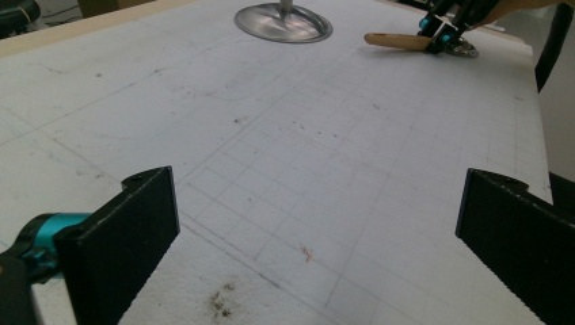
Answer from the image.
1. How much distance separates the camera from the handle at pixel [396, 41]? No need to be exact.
404 mm
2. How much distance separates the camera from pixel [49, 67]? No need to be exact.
293 mm
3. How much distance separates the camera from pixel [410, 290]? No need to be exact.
168 mm
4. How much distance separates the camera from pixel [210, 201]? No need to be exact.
198 mm
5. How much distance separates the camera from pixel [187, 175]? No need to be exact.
212 mm
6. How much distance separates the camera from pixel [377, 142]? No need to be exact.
264 mm
